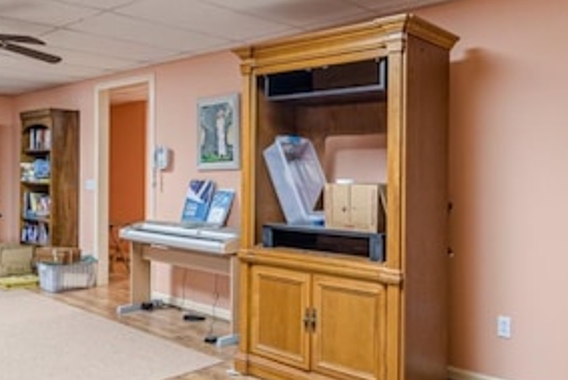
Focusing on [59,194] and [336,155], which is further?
[59,194]

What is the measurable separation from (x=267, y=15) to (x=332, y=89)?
73 centimetres

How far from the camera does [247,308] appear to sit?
146 inches

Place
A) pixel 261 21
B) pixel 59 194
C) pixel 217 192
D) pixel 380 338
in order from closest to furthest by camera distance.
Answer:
pixel 380 338 → pixel 261 21 → pixel 217 192 → pixel 59 194

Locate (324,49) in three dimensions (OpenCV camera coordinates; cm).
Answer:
(22, -83, 332)

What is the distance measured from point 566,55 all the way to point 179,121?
10.7ft

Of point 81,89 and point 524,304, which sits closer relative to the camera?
point 524,304

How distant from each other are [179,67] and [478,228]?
307cm

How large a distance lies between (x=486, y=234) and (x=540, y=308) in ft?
1.62

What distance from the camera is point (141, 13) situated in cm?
363

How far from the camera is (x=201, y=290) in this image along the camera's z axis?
5.18 m

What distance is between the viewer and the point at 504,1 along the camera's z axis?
3.38m

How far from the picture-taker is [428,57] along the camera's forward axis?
3.26 metres

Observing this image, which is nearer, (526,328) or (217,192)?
(526,328)

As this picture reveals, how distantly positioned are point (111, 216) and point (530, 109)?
6.04 meters

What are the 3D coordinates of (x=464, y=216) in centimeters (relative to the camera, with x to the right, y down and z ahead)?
(109, 15, 360)

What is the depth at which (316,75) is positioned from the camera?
12.2ft

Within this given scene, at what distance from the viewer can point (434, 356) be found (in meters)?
3.37

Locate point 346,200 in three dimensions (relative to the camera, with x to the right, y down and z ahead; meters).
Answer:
(0.35, 0.05, 3.38)

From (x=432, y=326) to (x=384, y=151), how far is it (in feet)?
3.71

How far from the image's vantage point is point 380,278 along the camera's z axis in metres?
3.11

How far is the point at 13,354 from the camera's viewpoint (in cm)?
381

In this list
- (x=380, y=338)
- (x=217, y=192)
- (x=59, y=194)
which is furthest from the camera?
(x=59, y=194)
